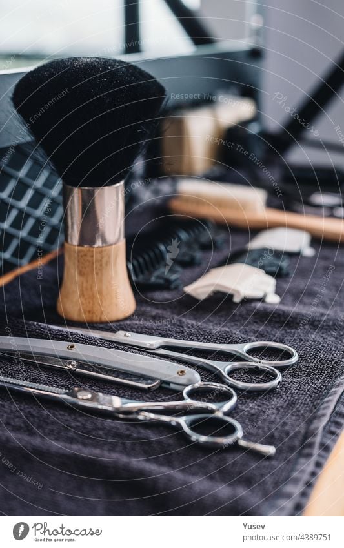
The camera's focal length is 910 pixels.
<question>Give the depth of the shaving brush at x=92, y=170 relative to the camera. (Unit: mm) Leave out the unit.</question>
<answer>526</answer>
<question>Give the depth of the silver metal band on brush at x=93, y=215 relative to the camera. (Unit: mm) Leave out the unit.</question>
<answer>538</answer>
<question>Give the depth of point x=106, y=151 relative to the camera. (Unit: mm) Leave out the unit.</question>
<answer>522</answer>
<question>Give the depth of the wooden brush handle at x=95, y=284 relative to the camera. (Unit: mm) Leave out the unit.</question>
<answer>550</answer>
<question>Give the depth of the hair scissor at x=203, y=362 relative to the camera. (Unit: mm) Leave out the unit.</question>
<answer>505</answer>
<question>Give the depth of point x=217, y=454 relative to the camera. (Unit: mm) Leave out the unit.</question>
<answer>444</answer>
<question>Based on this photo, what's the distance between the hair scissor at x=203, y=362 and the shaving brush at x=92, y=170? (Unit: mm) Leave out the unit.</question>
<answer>128</answer>
